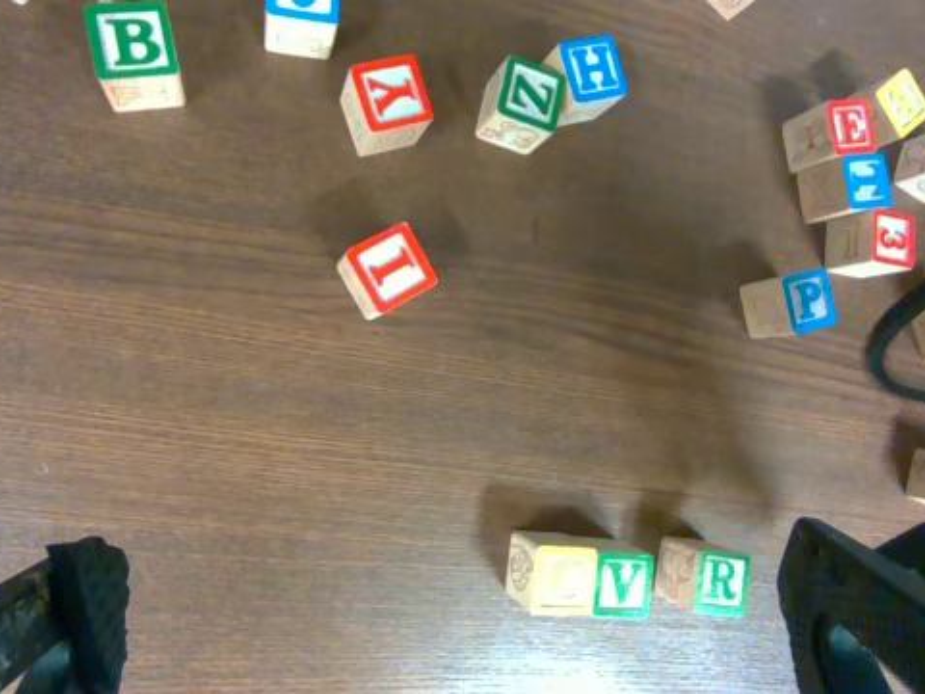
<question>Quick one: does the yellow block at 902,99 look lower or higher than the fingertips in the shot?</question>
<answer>higher</answer>
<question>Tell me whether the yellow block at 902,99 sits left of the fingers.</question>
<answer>no</answer>
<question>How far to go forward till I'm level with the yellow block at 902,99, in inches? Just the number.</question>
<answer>12.2</answer>
